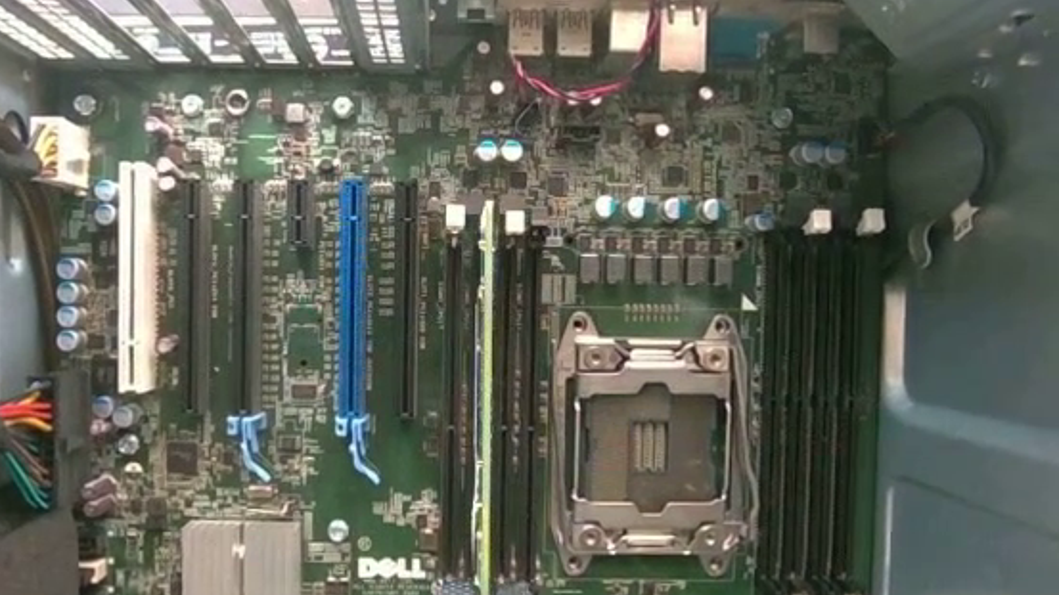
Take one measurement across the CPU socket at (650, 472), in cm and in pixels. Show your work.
Real size ≈ 8.4 cm
Edge pixels: (649, 553), (652, 338)
Size in pixels = √((652 - 649)² + (553 - 338)²) = 215 px
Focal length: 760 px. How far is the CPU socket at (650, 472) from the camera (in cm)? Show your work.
Distance = focal length · real size / size in pixels = 760 · 8.4 / 215 = 29.7 cm
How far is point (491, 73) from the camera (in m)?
0.293
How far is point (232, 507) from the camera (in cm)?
29.8
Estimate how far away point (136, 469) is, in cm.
29.7
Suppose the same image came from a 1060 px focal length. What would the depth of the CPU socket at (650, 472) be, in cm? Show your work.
Distance = focal length · real size / size in pixels = 1060 · 8.4 / 215 = 41.4 cm
